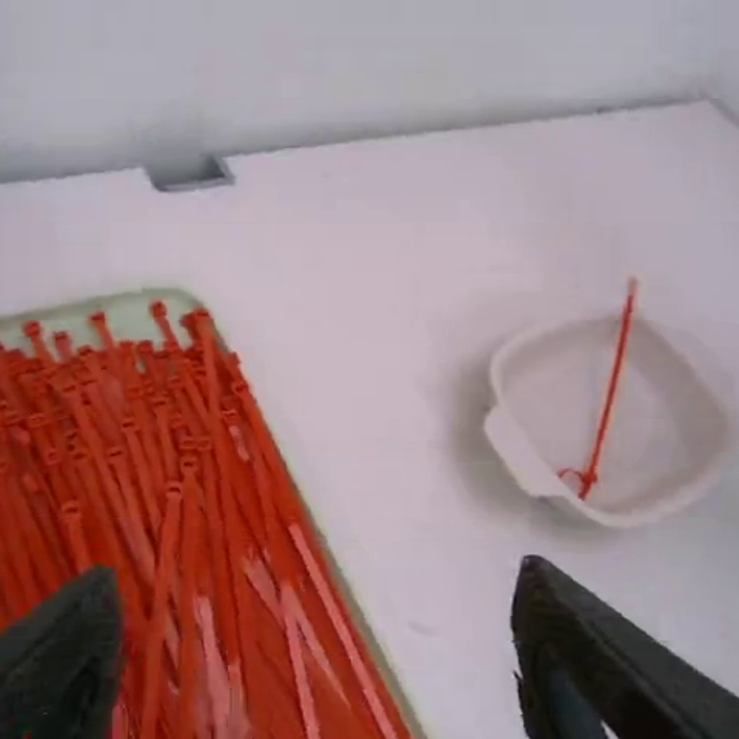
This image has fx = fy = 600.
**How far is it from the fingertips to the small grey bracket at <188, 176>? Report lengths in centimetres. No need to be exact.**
Something like 44 cm.

